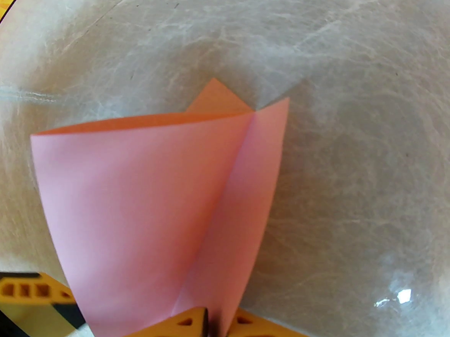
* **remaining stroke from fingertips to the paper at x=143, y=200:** 0.8 centimeters.
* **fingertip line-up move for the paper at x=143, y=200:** Left 2.2 centimeters / up 4.5 centimeters.
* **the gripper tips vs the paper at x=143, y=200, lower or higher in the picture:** Lower.
